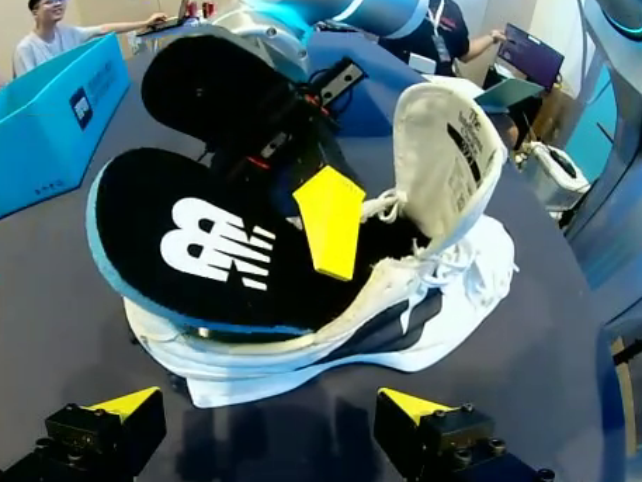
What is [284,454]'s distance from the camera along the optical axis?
0.511 ft

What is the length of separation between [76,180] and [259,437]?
1.197 feet

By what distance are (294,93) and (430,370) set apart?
210 mm

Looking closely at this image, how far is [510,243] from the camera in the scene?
0.710 ft

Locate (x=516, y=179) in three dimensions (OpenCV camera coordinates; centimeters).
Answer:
(31.0, -10.6, 38.8)

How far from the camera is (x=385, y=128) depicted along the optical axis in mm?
404

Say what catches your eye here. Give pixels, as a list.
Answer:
- raised tongue (443, 148)

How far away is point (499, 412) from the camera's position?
18.5 cm

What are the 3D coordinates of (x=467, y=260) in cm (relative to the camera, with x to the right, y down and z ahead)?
(8.5, 0.9, 15.8)

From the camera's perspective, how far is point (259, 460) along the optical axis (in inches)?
5.93

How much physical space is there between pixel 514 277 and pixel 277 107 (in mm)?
282

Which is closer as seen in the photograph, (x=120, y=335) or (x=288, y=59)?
(x=120, y=335)

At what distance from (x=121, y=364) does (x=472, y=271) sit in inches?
10.31

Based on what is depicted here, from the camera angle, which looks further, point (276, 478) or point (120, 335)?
point (120, 335)

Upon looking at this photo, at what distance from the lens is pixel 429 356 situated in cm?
19.2

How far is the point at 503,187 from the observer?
14.38 inches

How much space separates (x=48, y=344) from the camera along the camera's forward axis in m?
0.17

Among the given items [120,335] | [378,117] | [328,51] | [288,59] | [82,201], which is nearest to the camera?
[120,335]
